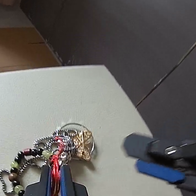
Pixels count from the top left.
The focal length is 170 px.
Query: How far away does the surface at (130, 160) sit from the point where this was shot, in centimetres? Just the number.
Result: 23.5
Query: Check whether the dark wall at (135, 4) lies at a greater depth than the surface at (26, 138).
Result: yes
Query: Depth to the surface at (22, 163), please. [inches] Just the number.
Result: 6.0
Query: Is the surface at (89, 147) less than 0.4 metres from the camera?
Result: yes
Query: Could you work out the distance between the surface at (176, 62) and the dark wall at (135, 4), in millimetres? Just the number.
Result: 286
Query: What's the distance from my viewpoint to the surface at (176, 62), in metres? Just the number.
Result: 0.562
